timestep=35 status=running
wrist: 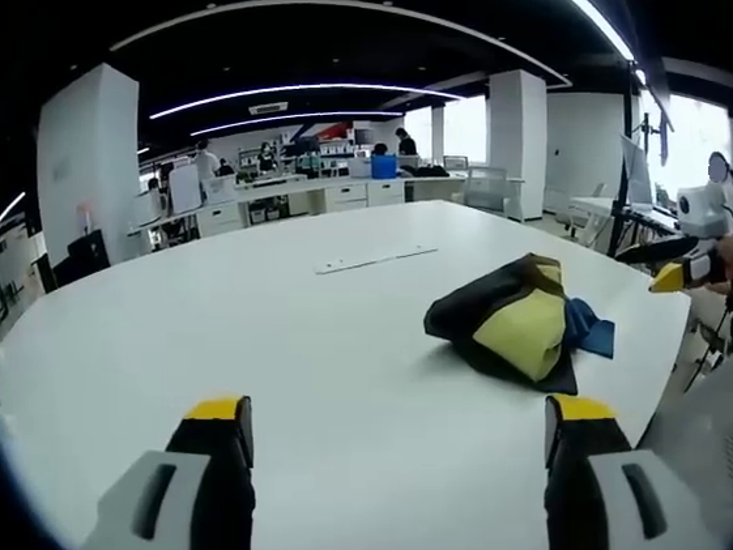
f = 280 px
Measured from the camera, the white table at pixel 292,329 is 0.38 meters away.
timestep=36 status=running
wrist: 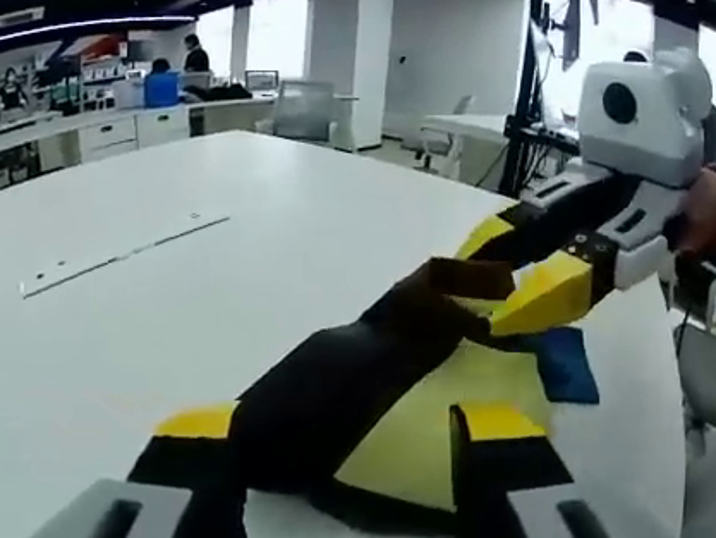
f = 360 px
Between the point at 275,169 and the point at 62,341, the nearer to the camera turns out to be the point at 62,341.
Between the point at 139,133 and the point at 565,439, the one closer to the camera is the point at 565,439.
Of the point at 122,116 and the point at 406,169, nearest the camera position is the point at 406,169.
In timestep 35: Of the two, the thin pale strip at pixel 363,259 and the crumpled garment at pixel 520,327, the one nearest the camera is the crumpled garment.
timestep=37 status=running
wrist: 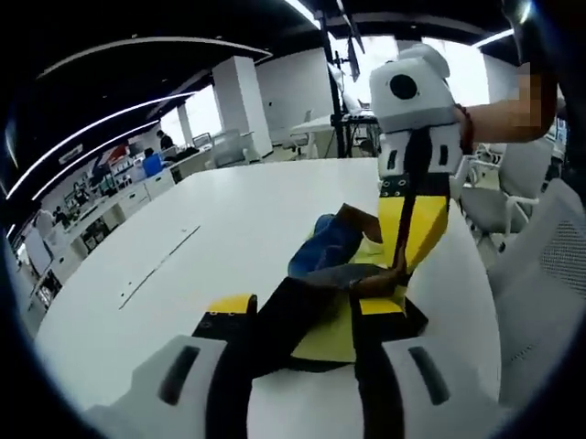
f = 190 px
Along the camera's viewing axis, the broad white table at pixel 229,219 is 0.42 meters out.
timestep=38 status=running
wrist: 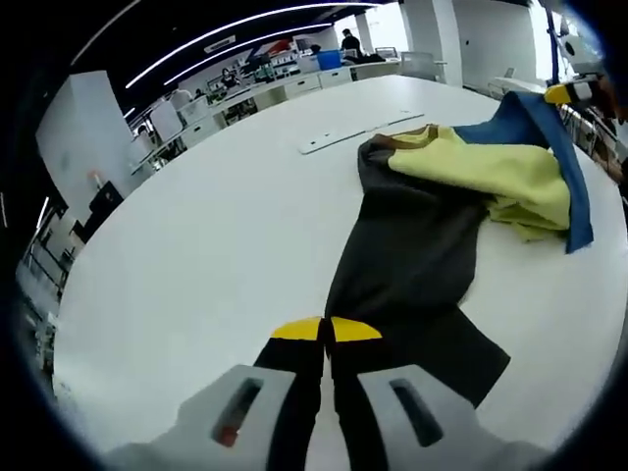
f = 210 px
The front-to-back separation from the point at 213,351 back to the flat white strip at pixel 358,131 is 0.21 meters.
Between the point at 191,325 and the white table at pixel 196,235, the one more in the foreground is the point at 191,325.
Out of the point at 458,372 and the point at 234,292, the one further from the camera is the point at 234,292.
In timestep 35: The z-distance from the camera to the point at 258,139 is 5.90 meters.
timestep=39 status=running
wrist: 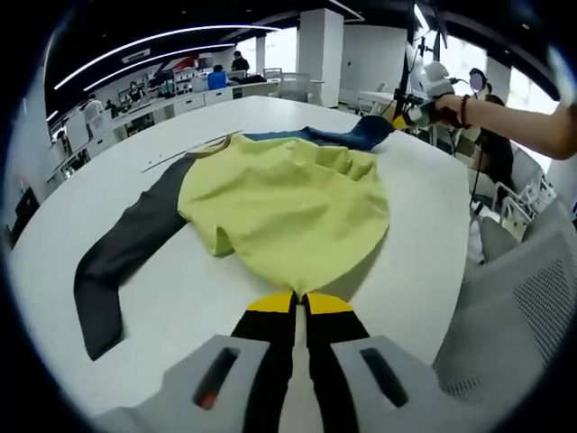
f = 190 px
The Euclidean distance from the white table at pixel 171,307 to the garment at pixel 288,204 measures 0.16 meters.
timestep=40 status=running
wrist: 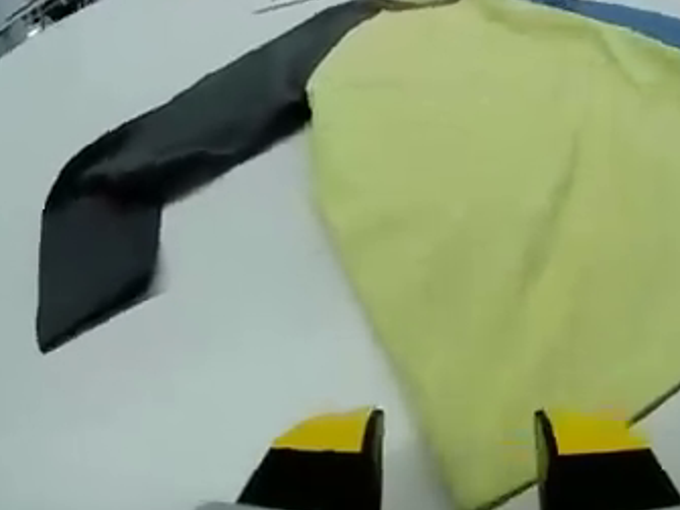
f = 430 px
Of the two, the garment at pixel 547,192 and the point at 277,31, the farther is the point at 277,31.
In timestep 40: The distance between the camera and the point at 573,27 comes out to 0.28 meters.
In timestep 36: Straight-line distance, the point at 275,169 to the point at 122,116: 1.73 meters.
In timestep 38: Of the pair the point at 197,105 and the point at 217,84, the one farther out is the point at 217,84.
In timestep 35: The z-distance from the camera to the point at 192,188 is 1.83 meters.
